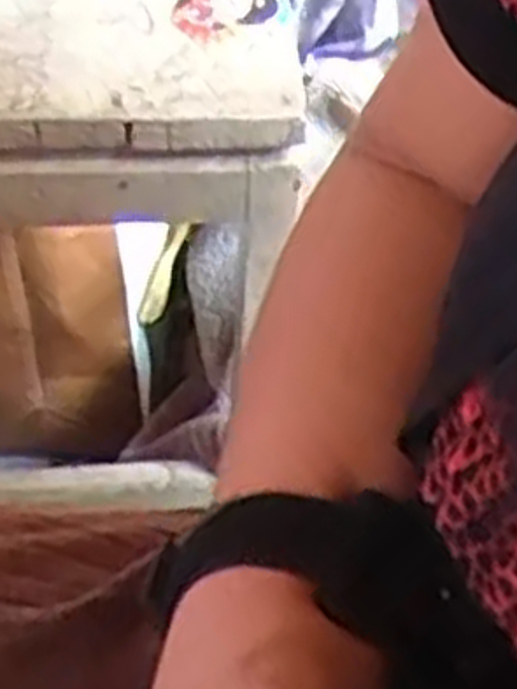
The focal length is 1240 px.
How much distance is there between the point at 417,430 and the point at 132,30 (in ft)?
1.283

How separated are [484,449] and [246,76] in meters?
0.374

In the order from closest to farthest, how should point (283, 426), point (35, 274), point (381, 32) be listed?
point (283, 426)
point (35, 274)
point (381, 32)

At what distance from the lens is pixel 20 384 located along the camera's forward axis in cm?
94.6

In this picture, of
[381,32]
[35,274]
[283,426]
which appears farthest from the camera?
[381,32]

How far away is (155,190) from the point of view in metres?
0.587

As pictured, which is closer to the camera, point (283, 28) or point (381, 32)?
point (283, 28)

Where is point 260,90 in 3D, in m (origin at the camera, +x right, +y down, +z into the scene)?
(0.001, -0.120, 0.576)

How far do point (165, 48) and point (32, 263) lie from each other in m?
0.271

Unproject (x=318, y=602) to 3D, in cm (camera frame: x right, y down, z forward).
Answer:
(1.2, 5.1, 25.8)

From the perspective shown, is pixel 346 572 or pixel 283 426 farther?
pixel 283 426

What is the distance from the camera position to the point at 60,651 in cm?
37.1

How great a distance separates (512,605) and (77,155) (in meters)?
0.369

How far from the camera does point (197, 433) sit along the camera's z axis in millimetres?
825

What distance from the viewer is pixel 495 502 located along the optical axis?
24.2cm

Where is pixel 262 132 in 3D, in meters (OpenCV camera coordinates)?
(0.002, -0.098, 0.568)

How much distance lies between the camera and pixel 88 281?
34.15 inches

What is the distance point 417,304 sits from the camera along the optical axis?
0.312 meters

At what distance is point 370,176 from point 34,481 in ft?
1.449

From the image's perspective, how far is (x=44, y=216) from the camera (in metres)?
0.597

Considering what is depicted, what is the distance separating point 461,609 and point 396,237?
10.2 centimetres

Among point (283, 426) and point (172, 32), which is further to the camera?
point (172, 32)

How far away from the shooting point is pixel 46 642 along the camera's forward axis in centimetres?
37.0
